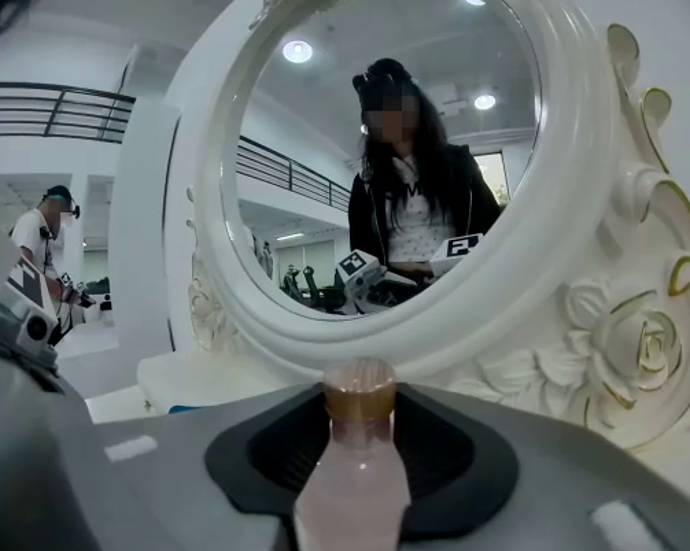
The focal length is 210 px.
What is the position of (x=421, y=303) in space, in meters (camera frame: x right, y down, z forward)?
(0.047, 0.017, 0.121)

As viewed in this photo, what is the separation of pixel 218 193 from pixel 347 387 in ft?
1.19

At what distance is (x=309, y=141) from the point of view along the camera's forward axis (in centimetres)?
368.6

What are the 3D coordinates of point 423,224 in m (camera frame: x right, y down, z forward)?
(0.219, -0.146, 0.554)

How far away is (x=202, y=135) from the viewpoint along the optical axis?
308 mm

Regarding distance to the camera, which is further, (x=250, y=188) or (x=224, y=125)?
(x=250, y=188)

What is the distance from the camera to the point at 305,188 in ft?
12.83

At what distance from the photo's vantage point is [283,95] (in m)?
2.77

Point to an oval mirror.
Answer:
(567, 207)

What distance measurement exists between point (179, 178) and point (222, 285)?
73.0 cm

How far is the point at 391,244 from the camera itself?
1.998ft

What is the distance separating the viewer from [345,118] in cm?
343.9

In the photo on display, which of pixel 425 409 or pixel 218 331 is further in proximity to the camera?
pixel 218 331

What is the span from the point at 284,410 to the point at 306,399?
1.5 cm

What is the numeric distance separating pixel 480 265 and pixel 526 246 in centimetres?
2.6

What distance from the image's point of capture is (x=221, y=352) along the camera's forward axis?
302mm

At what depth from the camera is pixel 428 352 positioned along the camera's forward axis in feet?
0.37

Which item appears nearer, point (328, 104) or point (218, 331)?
point (218, 331)
